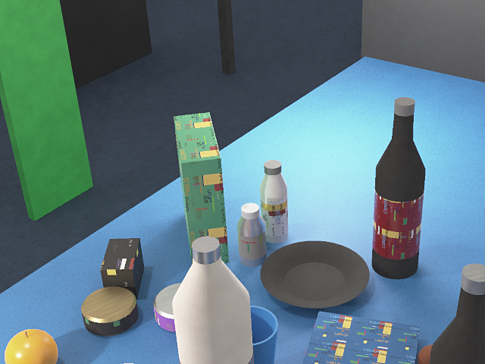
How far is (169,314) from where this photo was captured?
1.148 meters

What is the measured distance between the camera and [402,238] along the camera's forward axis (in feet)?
3.945

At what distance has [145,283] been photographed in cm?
127.2

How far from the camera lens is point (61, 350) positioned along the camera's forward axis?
1.144m

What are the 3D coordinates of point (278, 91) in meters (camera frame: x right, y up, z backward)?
(0.180, 0.454, -3.826)

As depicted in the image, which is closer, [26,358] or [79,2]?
[26,358]

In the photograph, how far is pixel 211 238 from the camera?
83.3 cm

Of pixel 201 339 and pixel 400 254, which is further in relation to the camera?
pixel 400 254

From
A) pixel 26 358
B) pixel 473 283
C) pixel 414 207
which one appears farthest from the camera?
pixel 414 207

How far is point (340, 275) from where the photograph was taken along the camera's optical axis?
125.5cm

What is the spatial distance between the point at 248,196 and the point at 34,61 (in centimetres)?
150.5

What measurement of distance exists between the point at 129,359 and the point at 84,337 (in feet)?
0.298

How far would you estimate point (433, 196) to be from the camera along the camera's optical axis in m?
1.450

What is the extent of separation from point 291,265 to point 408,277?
192 millimetres

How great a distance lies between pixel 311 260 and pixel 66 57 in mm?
1808

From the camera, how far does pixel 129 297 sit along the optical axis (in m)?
1.187

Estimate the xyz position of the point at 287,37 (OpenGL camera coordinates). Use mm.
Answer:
(264, 844, -4463)
